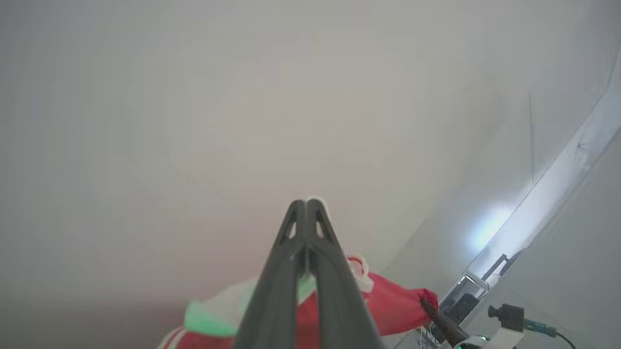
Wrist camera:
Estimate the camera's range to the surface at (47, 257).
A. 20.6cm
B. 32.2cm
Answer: A.
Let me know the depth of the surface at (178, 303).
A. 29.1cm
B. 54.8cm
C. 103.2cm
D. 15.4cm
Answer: A.
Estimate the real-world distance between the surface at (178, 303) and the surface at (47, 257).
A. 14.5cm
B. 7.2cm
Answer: A.
